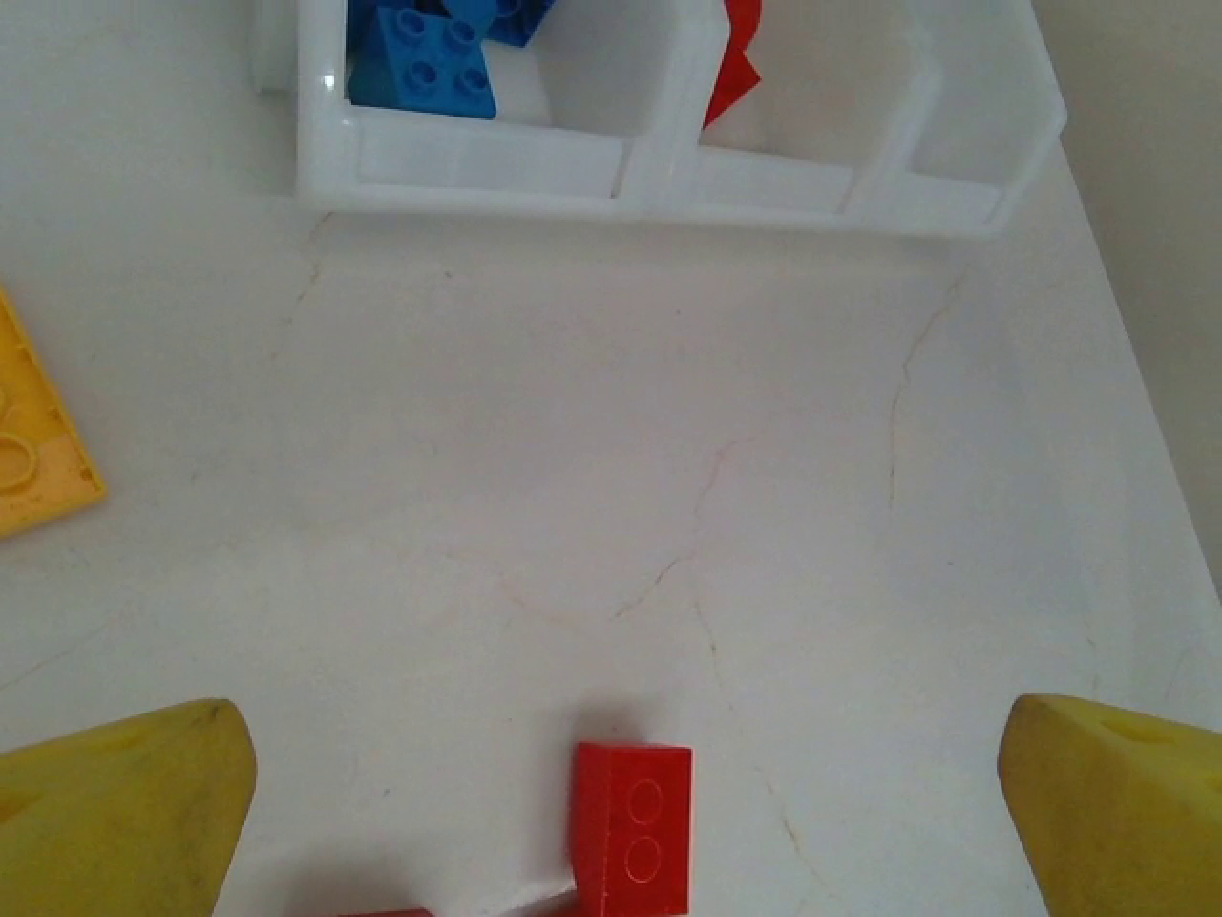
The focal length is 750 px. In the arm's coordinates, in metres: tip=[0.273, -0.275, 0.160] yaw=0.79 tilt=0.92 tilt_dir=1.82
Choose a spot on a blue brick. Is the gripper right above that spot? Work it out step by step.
Blue brick: at (417, 62)
Going straight down, the gripper lands at: (340, 714)
Offset right in the picture ~ -0.009 m (as if seen from straight overhead; perspective puts the point's pixel right of the landing spot)
Offset up in the picture ~ 0.180 m
Picture right, in the arm's axes = (cos(yaw), sin(yaw)) = (cos(0.79), sin(0.79)) = (0.704, 0.710)
Picture up, in the arm's axes = (-sin(yaw), cos(yaw)) = (-0.710, 0.704)
Move = offset right * picture right + offset up * picture up = -0.009 * (0.704, 0.710) + 0.180 * (-0.710, 0.704) = (-0.134, 0.120) m
New position = tip + move = (0.273, -0.275) + (-0.134, 0.120) = (0.139, -0.155) m
Distance to move = sqrt((-0.134)**2 + 0.120**2) = 0.180 m
Lined up (within 0.02 m)? 0.180 >= 0.02, so no
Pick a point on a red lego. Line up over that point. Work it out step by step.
Red lego: at (631, 816)
Going straight down, the gripper lands at: (340, 714)
Offset right in the picture ~ 0.083 m
Offset up in the picture ~ -0.031 m
Picture right, in the arm's axes = (cos(yaw), sin(yaw)) = (cos(0.79), sin(0.79)) = (0.704, 0.710)
Picture up, in the arm's axes = (-sin(yaw), cos(yaw)) = (-0.710, 0.704)
Move = offset right * picture right + offset up * picture up = 0.083 * (0.704, 0.710) + (-0.031) * (-0.710, 0.704) = (0.080, 0.037) m
New position = tip + move = (0.273, -0.275) + (0.080, 0.037) = (0.353, -0.238) m
Distance to move = sqrt(0.080**2 + 0.037**2) = 0.088 m
Already lined up (within 0.02 m)? 0.088 >= 0.02, so no
